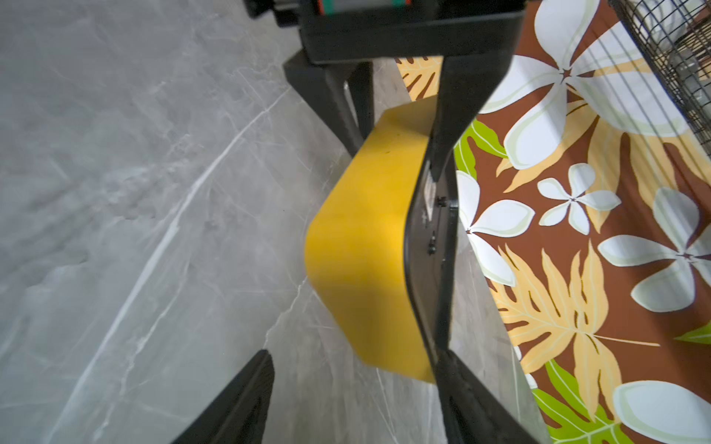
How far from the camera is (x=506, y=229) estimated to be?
45.6 centimetres

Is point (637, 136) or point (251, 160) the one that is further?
point (637, 136)

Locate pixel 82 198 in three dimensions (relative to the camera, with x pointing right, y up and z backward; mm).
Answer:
(-168, 13, -154)

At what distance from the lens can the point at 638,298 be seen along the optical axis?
0.35 meters

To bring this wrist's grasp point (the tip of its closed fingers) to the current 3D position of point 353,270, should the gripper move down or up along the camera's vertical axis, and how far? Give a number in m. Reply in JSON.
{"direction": "up", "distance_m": 0.034}

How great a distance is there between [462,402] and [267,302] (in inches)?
6.40

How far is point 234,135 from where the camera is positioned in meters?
0.24

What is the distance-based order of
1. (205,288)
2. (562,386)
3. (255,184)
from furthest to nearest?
(562,386) > (255,184) > (205,288)

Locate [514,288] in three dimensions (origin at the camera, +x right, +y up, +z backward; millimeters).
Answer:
(293, -114, -454)

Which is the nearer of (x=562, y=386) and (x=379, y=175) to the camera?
(x=379, y=175)

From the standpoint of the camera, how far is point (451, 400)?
0.272 feet

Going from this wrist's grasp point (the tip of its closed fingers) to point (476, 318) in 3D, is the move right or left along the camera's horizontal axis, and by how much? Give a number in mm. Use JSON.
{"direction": "right", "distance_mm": 187}

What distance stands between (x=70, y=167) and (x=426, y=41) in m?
0.21

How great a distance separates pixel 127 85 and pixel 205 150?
0.07m

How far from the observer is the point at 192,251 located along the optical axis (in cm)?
18.1

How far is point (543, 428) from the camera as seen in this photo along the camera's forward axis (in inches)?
15.54

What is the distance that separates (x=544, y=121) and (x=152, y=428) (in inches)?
22.05

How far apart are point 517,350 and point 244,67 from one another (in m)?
0.59

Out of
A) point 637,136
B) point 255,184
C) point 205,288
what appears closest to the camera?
point 205,288

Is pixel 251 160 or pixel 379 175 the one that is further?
pixel 251 160

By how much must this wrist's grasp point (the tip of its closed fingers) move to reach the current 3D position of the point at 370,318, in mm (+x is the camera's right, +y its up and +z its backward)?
(6, 14, -5)

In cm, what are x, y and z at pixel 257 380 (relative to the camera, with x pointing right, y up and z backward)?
(-3.1, -4.8, -8.0)

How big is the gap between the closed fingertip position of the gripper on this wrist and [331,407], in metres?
0.14

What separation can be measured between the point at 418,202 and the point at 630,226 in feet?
1.45

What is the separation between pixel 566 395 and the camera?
0.41 meters

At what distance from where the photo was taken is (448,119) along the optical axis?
0.10 m

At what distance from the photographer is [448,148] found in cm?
11.5
